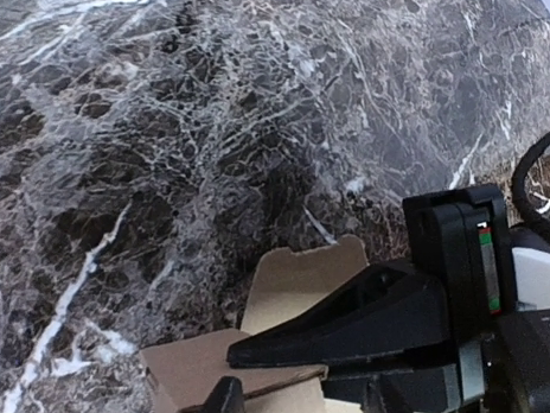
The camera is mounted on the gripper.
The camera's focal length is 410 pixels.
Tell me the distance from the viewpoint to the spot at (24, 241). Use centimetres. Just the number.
17.1
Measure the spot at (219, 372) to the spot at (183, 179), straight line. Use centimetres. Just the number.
10.5
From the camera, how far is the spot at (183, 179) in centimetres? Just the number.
20.8
